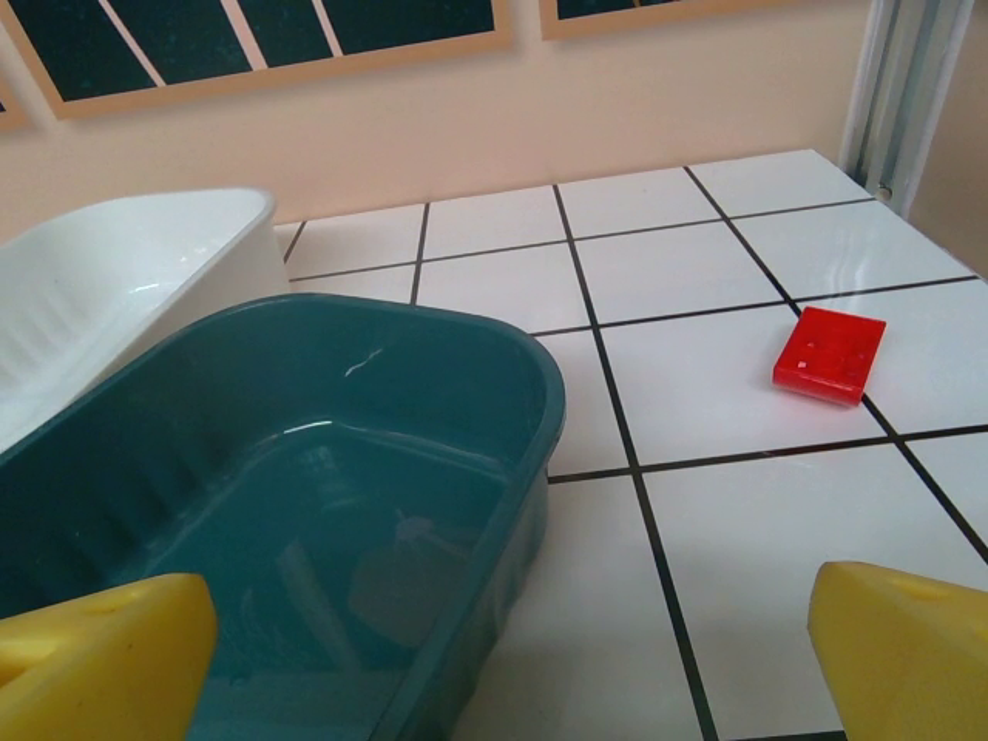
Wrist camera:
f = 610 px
Is the red lego seen at (825, 362) in the direction the gripper goes when it moves right in the camera image? Return JSON.
=> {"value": "yes"}
If you swept your gaze across the photo from one side edge to the other, which edge, left or right, should you start from to reach the red lego seen at (825, 362) as early as possible? Return JSON.
=> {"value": "right"}
